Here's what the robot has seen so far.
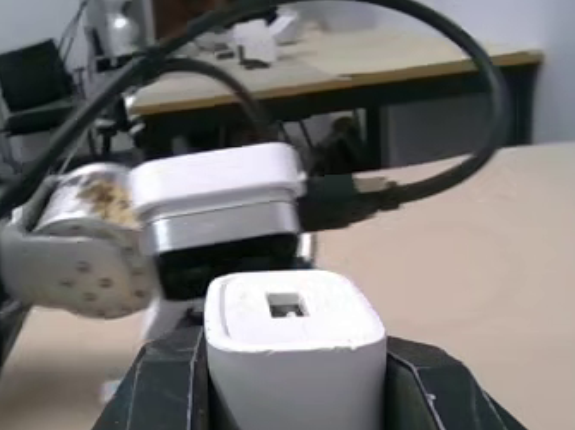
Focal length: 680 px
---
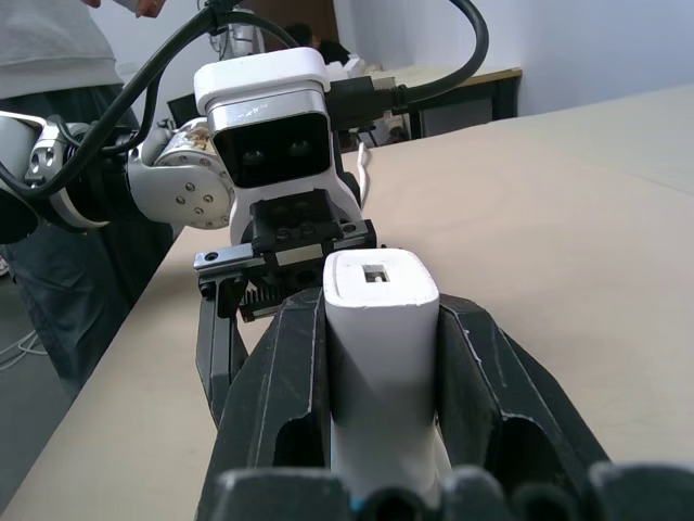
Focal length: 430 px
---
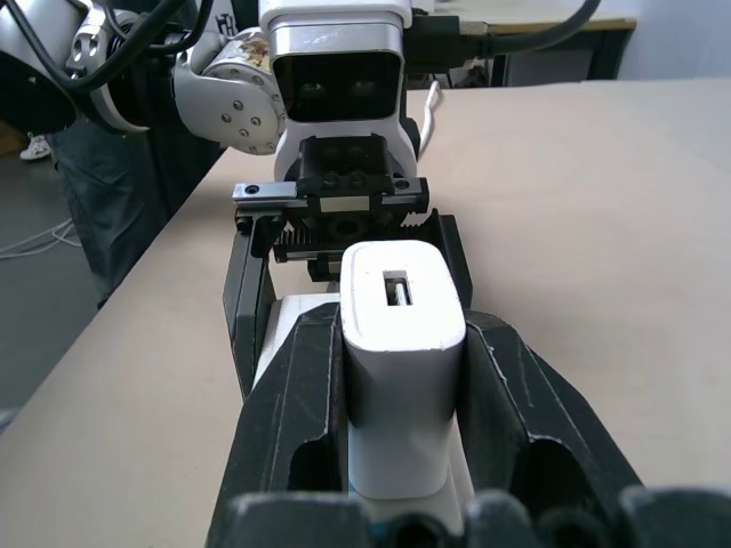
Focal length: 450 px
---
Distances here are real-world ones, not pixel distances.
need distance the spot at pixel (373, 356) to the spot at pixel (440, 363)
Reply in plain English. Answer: About 12 mm.
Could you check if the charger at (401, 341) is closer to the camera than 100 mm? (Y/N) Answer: Y.
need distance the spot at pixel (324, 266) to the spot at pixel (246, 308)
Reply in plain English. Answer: I get 56 mm.
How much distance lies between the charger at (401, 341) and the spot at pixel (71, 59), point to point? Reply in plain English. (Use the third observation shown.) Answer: That's roughly 275 mm.
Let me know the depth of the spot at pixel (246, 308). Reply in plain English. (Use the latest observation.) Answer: Looks like 136 mm.
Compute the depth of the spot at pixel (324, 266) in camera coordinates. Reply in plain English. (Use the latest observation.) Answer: It's roughly 188 mm from the lens.
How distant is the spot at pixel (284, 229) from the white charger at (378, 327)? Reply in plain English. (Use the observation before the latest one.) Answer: Best guess: 94 mm.
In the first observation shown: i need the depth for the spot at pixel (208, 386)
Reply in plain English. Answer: It's about 77 mm away.
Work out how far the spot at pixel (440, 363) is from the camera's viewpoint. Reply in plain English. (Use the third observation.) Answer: The depth is 78 mm.
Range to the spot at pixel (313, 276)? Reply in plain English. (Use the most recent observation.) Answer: The spot at pixel (313, 276) sits about 197 mm away.
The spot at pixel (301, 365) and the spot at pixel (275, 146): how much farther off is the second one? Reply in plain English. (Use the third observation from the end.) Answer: 84 mm farther.
